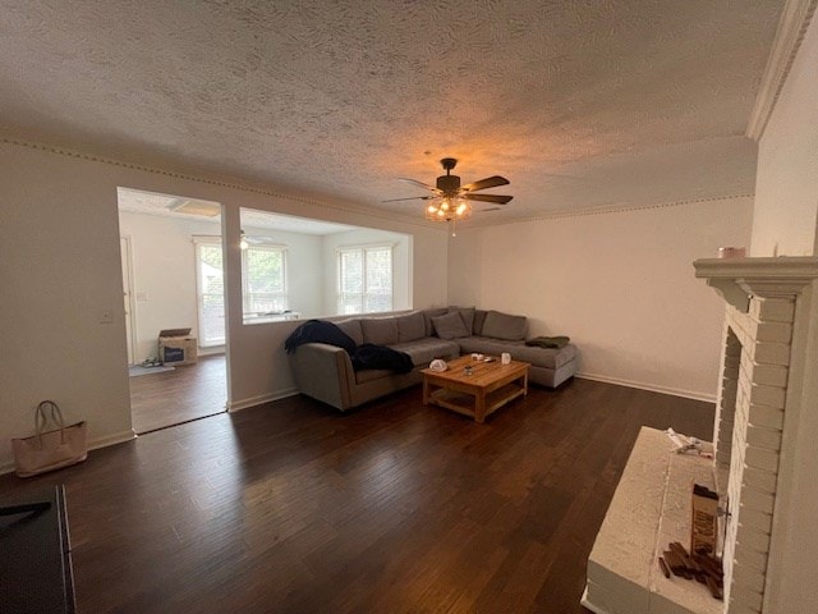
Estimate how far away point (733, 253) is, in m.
1.931
